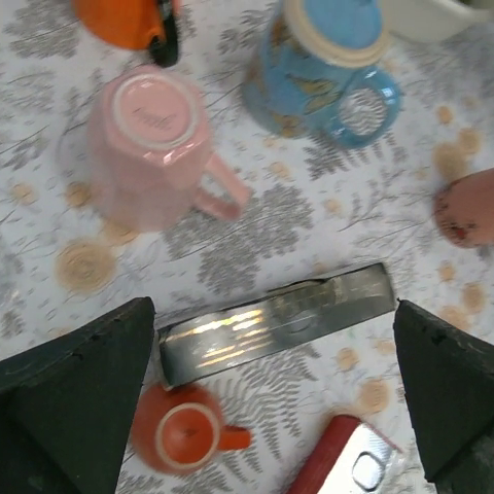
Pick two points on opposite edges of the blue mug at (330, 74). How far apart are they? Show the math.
Physical span ≈ 11.7 cm
Edge pixels: (246, 74), (388, 74)
Span in pixels = 388 - 246 = 142 px
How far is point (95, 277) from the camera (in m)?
0.32
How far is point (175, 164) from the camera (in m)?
0.25
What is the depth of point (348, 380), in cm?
37.2
